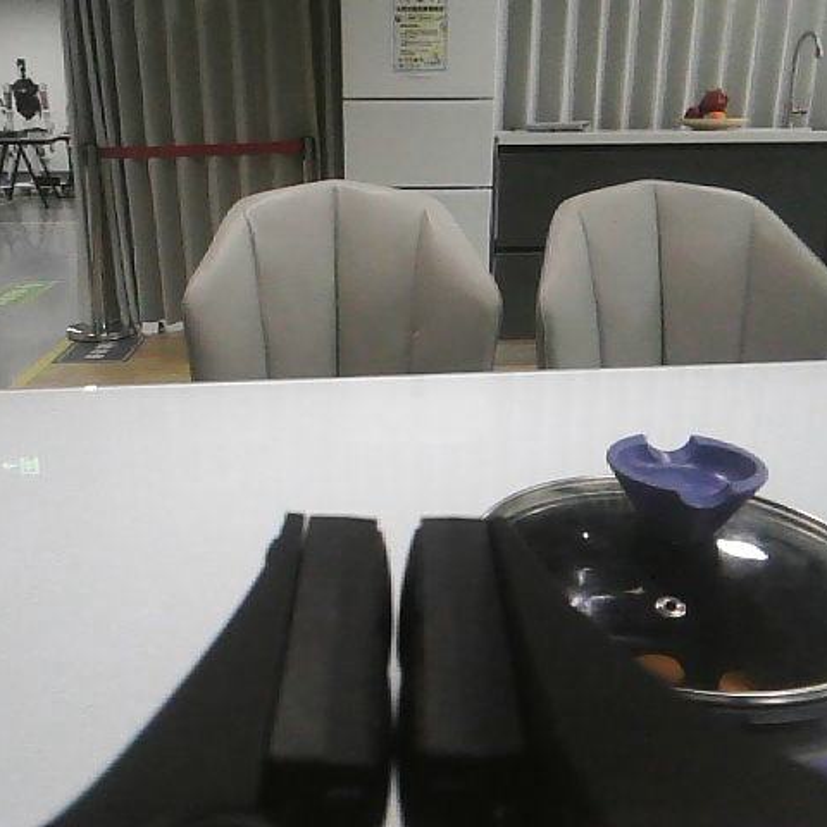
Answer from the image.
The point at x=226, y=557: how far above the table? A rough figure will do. 0 centimeters.
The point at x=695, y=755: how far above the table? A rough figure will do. 23 centimeters.
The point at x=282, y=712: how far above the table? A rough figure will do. 22 centimeters.
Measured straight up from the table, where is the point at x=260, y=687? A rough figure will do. 22 centimeters.
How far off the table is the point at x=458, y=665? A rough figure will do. 22 centimeters.
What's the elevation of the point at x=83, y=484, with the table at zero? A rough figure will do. 0 centimeters.
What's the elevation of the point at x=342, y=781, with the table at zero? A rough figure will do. 22 centimeters.
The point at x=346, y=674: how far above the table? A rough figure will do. 22 centimeters.
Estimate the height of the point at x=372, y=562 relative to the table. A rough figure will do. 22 centimeters.
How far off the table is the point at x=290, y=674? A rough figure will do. 22 centimeters.
